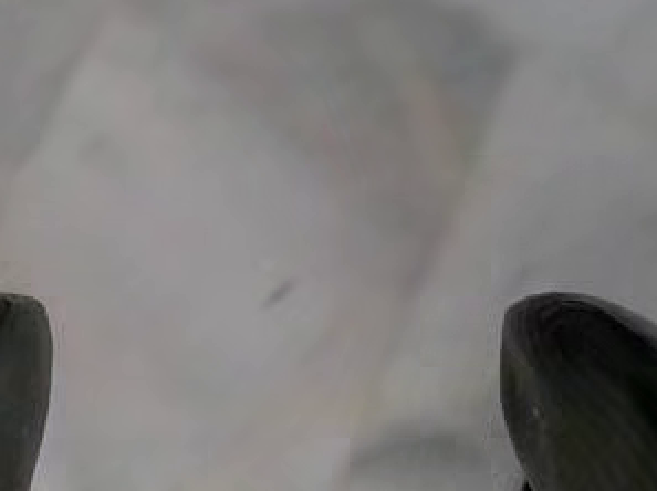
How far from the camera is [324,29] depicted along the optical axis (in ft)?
2.44

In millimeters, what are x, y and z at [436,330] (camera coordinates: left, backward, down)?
(-74, -635, 59)

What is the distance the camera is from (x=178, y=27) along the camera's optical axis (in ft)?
2.46

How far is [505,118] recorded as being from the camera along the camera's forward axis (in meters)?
0.69

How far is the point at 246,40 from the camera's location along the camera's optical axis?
2.445 feet

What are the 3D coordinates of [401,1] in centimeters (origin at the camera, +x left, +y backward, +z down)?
(-5.8, -74.9, -20.3)

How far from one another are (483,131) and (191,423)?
307mm

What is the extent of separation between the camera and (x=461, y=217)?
656mm

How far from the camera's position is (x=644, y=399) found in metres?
0.08

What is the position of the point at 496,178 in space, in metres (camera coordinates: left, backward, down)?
(-0.119, -0.663, -0.049)

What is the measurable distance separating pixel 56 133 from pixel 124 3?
13.0 cm

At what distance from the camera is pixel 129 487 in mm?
631

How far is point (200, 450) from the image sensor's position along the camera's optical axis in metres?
0.63

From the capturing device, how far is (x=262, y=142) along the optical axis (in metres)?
0.71
